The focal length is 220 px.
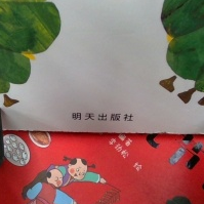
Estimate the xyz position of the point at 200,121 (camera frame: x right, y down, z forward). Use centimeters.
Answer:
(3.7, 0.7, 8.7)

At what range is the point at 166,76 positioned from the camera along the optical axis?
0.245 ft

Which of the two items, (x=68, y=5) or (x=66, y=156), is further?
(x=66, y=156)

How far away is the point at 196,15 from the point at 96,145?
0.205 feet

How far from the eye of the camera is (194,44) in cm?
6.8

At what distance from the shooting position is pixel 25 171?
90 mm

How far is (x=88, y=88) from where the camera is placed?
0.077 m

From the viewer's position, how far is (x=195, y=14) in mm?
63

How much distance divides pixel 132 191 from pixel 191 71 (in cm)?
5.1

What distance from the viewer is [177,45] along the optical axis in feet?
0.225

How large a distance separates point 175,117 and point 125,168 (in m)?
0.030

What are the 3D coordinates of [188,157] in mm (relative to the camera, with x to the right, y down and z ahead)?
(37, 24, 99)

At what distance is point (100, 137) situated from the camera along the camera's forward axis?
0.101 m

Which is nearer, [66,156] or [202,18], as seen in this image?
[202,18]

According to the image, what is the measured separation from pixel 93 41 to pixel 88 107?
25 millimetres

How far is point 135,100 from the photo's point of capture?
0.262 feet

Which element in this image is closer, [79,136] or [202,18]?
[202,18]
